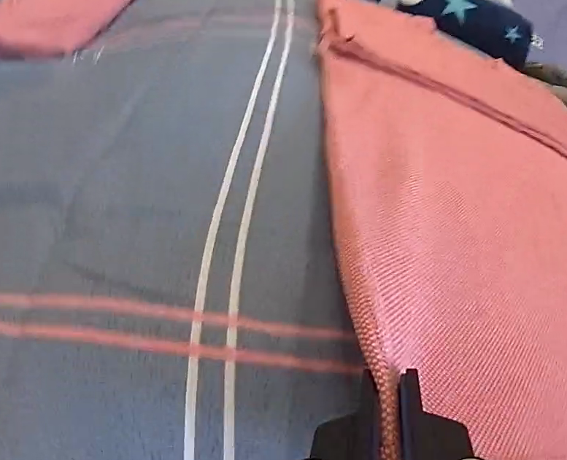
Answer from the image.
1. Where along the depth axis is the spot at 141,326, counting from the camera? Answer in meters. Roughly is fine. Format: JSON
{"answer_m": 0.15}
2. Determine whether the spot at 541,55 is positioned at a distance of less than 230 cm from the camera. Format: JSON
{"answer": true}
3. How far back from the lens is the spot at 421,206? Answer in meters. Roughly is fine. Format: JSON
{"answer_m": 0.22}
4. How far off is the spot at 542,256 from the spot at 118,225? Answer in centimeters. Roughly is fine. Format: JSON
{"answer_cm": 23}
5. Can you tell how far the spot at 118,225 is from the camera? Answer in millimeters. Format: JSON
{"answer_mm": 190}
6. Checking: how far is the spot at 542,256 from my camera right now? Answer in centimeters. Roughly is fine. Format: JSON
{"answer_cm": 23}
